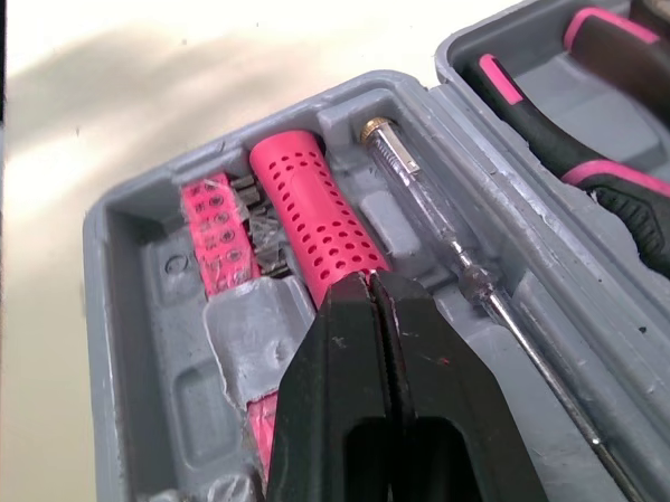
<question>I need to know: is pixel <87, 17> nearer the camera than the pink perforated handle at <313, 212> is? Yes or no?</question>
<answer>No.</answer>
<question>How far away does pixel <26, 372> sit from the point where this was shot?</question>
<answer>138 mm.</answer>
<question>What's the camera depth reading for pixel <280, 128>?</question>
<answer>146 mm.</answer>
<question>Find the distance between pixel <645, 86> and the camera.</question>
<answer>129 mm.</answer>
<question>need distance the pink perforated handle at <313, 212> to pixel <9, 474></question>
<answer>115 mm.</answer>
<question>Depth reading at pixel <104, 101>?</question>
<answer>210 mm.</answer>
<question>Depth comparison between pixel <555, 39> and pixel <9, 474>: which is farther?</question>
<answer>Pixel <555, 39>.</answer>
